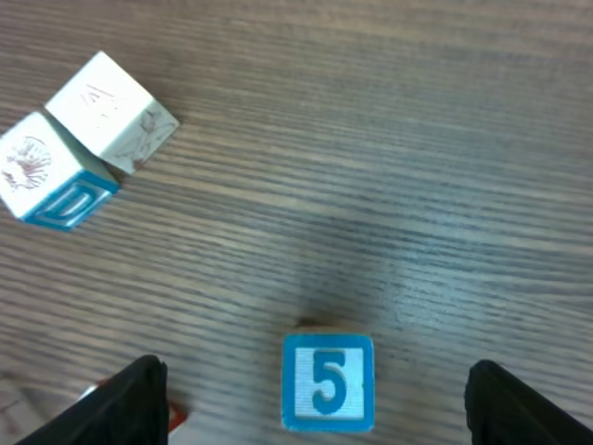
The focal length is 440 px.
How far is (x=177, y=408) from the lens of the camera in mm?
178

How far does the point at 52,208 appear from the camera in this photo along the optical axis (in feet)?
0.57

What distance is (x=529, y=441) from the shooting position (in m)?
0.07

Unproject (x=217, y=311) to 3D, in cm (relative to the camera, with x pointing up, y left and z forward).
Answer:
(-3.6, 3.2, 18.2)

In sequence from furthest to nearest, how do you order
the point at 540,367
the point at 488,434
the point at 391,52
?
the point at 391,52 > the point at 540,367 > the point at 488,434

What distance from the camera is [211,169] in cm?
19.3

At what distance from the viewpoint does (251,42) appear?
0.20 meters

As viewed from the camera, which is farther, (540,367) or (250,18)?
(250,18)

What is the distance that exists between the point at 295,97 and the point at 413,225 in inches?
2.98

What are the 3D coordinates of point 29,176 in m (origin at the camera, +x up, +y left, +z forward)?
(0.017, 0.098, 0.169)

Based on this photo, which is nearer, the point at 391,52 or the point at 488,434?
the point at 488,434

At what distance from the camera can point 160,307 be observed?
0.18 metres

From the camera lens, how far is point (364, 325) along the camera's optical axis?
175mm

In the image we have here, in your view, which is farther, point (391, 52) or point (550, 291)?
point (391, 52)

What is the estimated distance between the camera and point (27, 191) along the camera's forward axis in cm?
16.8

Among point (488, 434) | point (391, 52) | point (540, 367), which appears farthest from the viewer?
point (391, 52)

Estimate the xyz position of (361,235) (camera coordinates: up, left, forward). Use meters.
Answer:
(-0.005, -0.027, 0.181)

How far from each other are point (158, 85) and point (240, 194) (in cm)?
6.4

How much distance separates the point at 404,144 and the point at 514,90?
5.3 cm

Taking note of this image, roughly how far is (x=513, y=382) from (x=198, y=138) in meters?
0.16

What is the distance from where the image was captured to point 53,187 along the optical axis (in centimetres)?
16.6

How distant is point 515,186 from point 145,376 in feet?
0.51

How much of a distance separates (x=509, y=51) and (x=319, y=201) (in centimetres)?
10.6
